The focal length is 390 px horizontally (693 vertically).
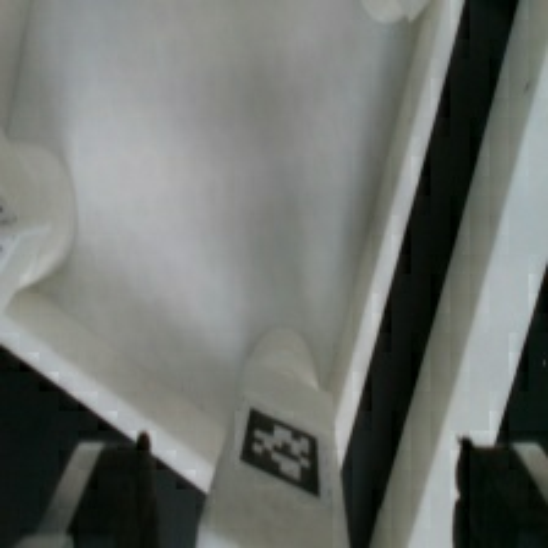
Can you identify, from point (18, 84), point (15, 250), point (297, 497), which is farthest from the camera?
point (18, 84)

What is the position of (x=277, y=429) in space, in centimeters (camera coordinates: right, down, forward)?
(0.0, 2.6, 11.0)

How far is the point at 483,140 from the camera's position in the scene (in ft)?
0.548

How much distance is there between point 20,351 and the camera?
143 mm

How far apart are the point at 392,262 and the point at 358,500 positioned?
0.071 m

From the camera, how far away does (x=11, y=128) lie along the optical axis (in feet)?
0.532

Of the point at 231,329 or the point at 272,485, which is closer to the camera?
the point at 272,485

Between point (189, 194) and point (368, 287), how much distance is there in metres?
0.077

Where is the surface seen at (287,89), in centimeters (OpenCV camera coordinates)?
(0.4, -4.3, 16.2)

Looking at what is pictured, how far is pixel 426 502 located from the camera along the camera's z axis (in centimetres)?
14.9

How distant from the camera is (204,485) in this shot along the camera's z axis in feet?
0.477

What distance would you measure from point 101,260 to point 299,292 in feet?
0.280

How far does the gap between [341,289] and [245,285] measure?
4.2cm

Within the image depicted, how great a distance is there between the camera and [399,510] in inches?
6.33

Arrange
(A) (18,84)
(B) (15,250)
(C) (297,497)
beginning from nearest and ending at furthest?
(C) (297,497) → (B) (15,250) → (A) (18,84)

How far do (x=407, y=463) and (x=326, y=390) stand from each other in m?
0.038

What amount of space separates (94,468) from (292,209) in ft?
0.348

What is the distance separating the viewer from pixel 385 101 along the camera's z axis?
16.2 centimetres

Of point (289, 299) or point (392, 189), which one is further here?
point (289, 299)

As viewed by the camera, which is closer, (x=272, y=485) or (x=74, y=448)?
(x=272, y=485)

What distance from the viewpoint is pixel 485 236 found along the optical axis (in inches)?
5.93

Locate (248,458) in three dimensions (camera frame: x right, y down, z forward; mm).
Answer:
(-7, 26, 96)

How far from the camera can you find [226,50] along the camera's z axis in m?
0.161
